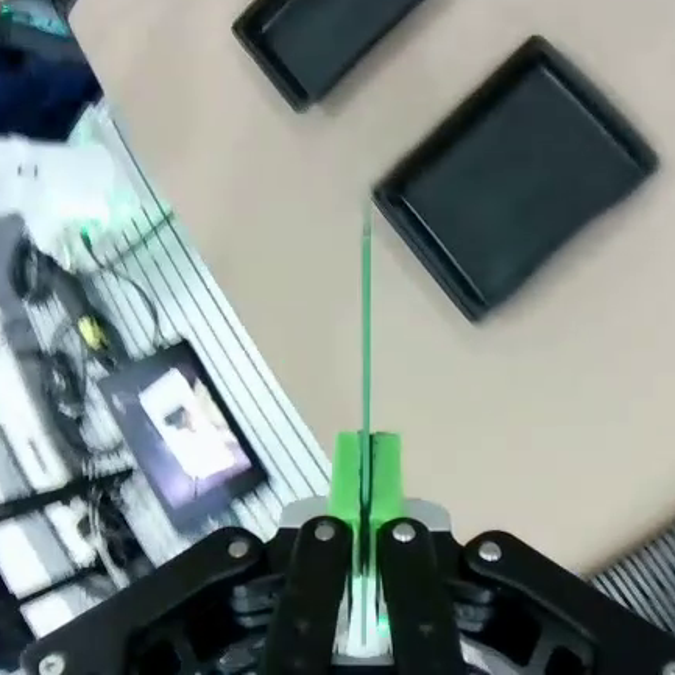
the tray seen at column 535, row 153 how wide 0.131 m.
